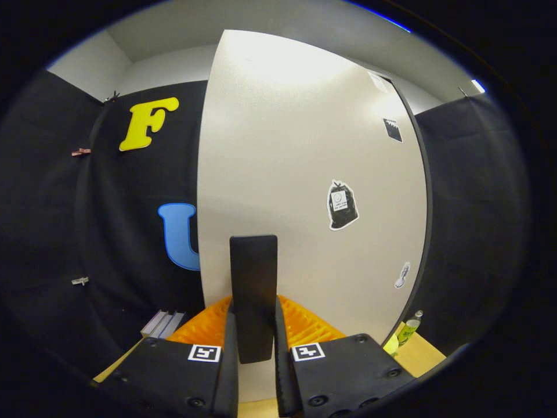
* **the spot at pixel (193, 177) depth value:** 656 mm
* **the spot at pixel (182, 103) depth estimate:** 642 mm
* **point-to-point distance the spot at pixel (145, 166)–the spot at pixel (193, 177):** 220 mm
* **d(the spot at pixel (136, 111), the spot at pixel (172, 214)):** 620 mm
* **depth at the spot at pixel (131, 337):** 490 mm
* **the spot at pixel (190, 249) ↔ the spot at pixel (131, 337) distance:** 673 mm
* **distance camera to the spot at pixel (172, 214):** 633 mm
